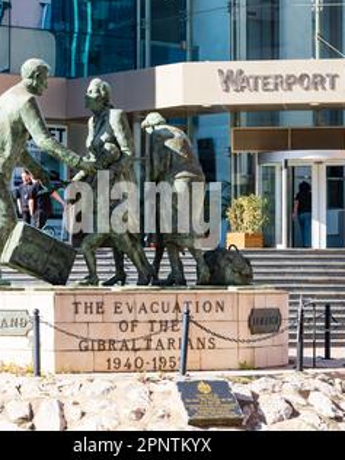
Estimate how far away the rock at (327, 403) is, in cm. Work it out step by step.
Edge pixels: (310, 391), (336, 418)
Real span ≈ 36.4 cm
Span in pixels = √((336 - 310)² + (418 - 391)²) = 37 px
Focal length ≈ 1490 px
Depth = focal length · real span / span in pixels = 1490 · 36.4 / 37 = 1465.8 cm
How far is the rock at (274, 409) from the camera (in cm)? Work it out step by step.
Edge pixels: (263, 416), (292, 406)
Real span ≈ 30.2 cm
Span in pixels = √((292 - 263)² + (416 - 406)²) = 31 px
Depth = focal length · real span / span in pixels = 1490 · 30.2 / 31 = 1451.5 cm
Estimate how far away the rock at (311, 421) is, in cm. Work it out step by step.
Edge pixels: (300, 410), (327, 429)
Real span ≈ 31.1 cm
Span in pixels = √((327 - 300)² + (429 - 410)²) = 33 px
Depth = focal length · real span / span in pixels = 1490 · 31.1 / 33 = 1404.2 cm
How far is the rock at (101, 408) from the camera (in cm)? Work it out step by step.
Edge pixels: (82, 407), (116, 407)
Real span ≈ 31.3 cm
Span in pixels = 116 - 82 = 34 px
Depth = focal length · real span / span in pixels = 1490 · 31.3 / 34 = 1371.7 cm
